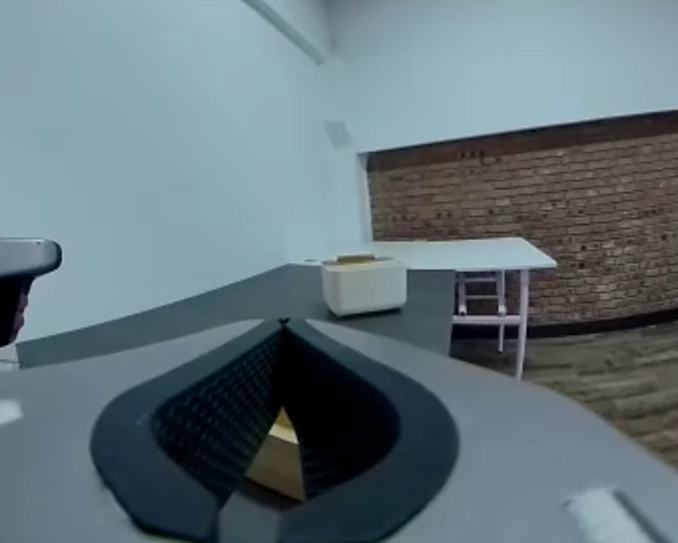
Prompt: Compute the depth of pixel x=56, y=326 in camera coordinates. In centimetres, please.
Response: 54.5 cm.

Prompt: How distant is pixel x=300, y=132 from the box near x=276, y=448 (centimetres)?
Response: 162.5 cm.

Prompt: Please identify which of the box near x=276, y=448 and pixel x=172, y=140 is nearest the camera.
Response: The box near x=276, y=448.

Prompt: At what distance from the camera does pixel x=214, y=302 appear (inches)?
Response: 35.8 in.

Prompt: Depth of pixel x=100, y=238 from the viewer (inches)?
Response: 24.9 in.

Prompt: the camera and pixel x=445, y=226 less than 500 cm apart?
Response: Yes.

